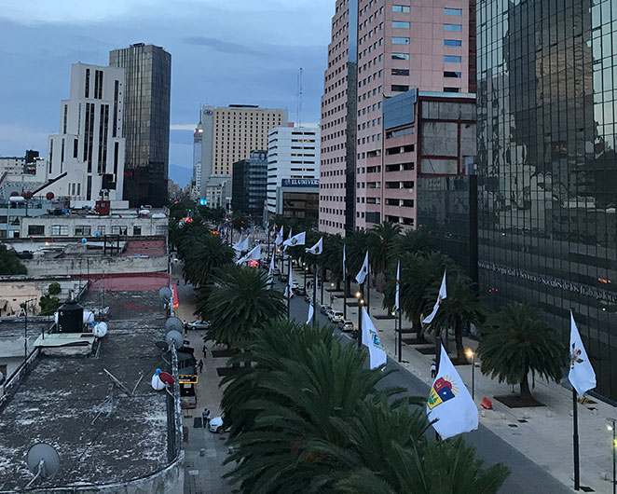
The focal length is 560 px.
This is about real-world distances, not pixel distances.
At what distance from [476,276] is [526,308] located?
2407 cm

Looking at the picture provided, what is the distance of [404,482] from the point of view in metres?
14.7

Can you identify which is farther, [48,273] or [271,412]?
[48,273]

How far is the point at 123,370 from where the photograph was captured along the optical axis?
25.4m

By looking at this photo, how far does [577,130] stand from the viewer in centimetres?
4681

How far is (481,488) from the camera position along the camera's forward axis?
557 inches

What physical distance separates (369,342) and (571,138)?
3072 cm

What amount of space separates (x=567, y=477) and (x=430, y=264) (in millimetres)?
28744

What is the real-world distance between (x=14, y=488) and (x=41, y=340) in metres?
14.4

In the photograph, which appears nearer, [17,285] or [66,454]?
[66,454]

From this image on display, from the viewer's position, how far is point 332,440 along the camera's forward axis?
65.9 ft

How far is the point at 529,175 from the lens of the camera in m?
54.2

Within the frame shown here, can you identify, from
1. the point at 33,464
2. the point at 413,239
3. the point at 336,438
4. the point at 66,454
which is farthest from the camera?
the point at 413,239

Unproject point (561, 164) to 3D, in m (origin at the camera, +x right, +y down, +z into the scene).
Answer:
(22.09, -7.20, 48.91)

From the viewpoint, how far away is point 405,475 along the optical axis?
49.4 ft

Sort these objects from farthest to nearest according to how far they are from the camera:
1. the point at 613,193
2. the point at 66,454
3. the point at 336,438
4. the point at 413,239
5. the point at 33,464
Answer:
the point at 413,239 > the point at 613,193 > the point at 336,438 > the point at 66,454 > the point at 33,464

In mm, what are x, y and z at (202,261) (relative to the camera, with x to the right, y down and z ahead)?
(-12842, 1754, 68000)

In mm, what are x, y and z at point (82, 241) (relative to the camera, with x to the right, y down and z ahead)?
(-28522, -647, 70688)

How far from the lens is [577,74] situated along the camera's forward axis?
153 ft

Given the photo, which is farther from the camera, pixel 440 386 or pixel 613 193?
pixel 613 193

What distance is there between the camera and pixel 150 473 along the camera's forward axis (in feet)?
50.5

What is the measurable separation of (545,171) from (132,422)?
4434 centimetres

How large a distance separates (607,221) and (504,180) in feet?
54.6
